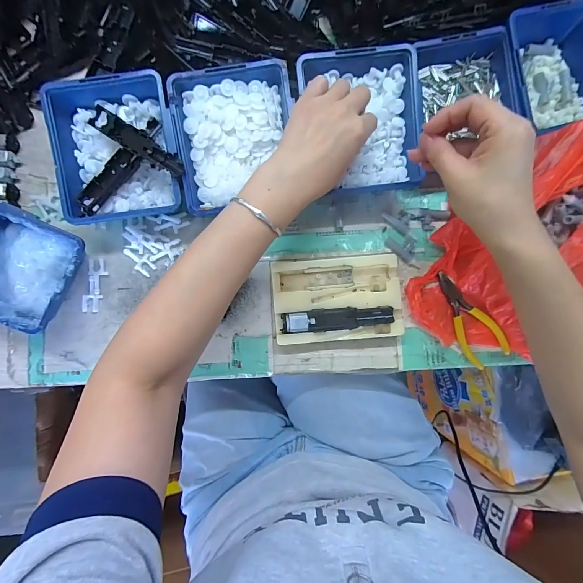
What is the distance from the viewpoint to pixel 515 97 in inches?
12.75

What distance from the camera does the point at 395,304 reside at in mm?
332

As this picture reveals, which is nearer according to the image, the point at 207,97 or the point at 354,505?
the point at 354,505

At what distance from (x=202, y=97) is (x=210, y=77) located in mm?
21

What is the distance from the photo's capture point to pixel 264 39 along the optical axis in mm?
352

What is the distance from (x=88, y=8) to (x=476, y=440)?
0.991 meters

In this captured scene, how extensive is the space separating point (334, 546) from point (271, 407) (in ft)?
0.780

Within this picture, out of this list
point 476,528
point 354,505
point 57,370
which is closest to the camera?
point 354,505

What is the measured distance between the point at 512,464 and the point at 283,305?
0.606 m

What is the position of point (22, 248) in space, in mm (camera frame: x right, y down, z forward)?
(-289, -46, 328)

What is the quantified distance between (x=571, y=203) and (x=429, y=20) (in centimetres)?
26.0

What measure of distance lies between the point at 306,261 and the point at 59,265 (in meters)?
0.272

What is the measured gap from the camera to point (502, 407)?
60.5 cm

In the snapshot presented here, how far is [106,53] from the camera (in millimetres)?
343

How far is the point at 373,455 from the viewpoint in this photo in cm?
37.4

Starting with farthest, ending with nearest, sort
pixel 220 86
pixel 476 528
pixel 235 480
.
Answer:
pixel 476 528 > pixel 235 480 > pixel 220 86

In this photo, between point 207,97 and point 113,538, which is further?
point 207,97

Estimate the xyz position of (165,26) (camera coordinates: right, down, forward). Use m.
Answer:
(-0.143, -0.300, 0.346)

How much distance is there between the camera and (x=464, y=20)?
0.342 meters

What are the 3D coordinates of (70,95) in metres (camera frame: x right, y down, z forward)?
(-0.231, -0.205, 0.319)

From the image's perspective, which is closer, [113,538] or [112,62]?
[113,538]

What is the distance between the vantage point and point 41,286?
1.093ft

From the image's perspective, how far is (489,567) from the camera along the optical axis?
190 mm
